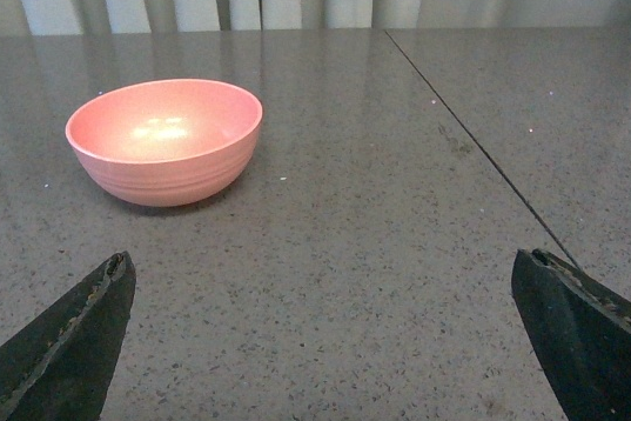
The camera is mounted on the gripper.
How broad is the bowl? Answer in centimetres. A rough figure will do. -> 11 cm
